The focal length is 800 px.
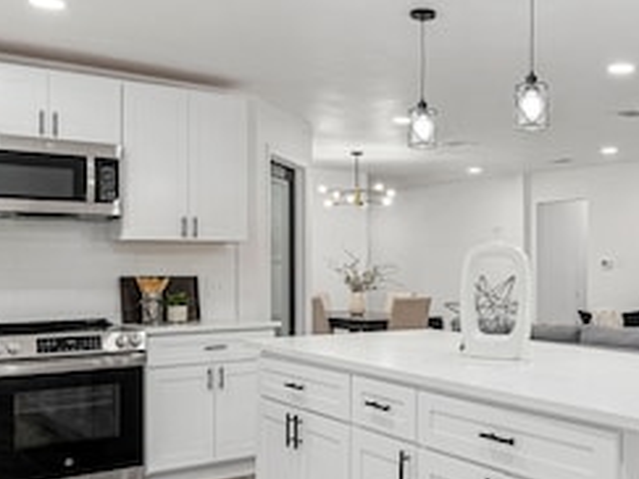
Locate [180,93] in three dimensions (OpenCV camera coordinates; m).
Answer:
(-0.79, -0.85, 4.97)

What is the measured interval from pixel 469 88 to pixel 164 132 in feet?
6.41

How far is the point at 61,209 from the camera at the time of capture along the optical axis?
457 cm

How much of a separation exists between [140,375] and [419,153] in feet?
15.9

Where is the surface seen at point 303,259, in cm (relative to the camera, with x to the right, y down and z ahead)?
(-9, 17, 646)

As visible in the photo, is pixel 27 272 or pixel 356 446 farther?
pixel 27 272

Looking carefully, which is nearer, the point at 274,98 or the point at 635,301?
the point at 274,98

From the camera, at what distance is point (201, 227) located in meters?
5.00

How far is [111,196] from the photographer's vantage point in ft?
15.4

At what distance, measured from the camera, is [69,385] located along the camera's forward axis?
430cm

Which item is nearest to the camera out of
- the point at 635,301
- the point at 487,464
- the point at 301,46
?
the point at 487,464

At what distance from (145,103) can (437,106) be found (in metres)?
2.11

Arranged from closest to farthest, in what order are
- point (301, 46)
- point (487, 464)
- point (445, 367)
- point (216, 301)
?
point (487, 464)
point (445, 367)
point (301, 46)
point (216, 301)

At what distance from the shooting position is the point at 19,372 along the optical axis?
4.17m

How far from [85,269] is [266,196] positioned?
1285 millimetres

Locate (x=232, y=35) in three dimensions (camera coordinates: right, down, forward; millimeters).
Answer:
(-417, -1043, 4306)

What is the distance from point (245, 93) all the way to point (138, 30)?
135 cm

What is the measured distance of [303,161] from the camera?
653 cm

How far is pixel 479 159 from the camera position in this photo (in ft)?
28.5

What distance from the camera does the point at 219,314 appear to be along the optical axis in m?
5.45

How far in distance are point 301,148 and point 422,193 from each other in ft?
16.7

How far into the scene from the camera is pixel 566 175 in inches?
370
